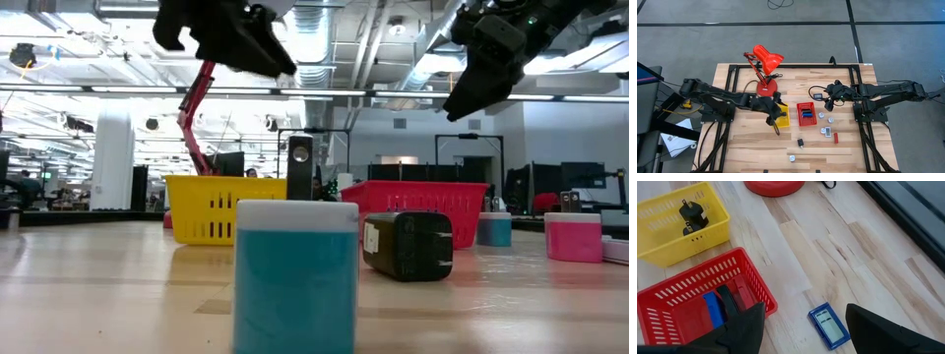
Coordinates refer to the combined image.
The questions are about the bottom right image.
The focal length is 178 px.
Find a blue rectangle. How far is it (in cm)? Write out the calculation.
Position in the image: (829, 325)
Opposite edges: (817, 307), (841, 345)
Size in pixels = √((841 − 817)² + (345 − 307)²) = 45 px
True size ≈ 6.3 cm
Depth = focal length × true size / size in pixels = 178 × 6.3 / 45 = 24.9 cm
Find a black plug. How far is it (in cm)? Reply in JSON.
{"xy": [690, 214], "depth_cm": 30.9}
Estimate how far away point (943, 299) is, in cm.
29.6
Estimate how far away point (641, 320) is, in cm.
20.9
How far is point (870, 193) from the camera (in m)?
0.401
